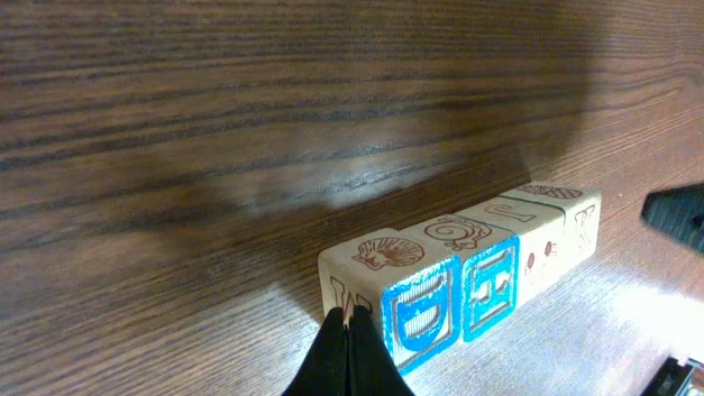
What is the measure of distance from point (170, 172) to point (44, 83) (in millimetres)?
28

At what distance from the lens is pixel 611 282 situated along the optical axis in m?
0.26

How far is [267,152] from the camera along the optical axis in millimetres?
97

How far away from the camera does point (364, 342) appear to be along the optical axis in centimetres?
7.5

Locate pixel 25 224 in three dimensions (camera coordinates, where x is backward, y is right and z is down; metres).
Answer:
(-0.071, -0.064, 0.005)

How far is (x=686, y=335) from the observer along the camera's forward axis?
0.44 meters

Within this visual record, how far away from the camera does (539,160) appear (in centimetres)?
17.6

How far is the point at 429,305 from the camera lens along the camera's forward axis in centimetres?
9.5

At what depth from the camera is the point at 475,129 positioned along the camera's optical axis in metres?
0.14

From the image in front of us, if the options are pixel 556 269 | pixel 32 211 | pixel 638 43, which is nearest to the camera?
pixel 32 211

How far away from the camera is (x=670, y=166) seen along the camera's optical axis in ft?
0.96

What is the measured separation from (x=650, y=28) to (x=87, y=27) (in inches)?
11.56

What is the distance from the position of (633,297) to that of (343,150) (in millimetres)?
314

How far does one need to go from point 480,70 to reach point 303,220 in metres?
0.09

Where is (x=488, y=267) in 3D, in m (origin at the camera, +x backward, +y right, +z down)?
(-0.108, 0.041, 0.021)

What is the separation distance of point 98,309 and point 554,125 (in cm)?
19.4

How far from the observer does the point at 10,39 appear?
66mm

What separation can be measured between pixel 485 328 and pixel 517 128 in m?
0.09

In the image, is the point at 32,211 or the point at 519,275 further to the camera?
the point at 519,275

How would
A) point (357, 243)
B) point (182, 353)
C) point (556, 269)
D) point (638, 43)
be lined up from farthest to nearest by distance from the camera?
point (638, 43) → point (556, 269) → point (357, 243) → point (182, 353)

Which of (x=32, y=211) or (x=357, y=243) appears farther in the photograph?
(x=357, y=243)

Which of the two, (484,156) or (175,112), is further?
(484,156)

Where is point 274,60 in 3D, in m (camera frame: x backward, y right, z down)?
(-0.094, -0.020, -0.036)
